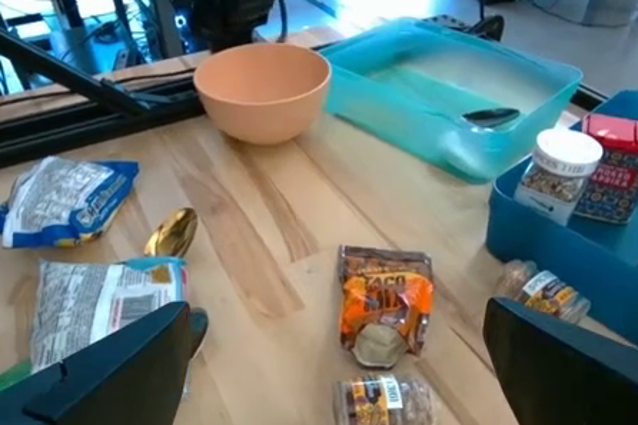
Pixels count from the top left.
Would the gripper still be short of the orange snack packet at (384, 301) after advancing 0.5 meters in the direction it points?
no
Lateral offset direction of the orange snack packet at (384, 301) relative to the TCP: left or right?
right
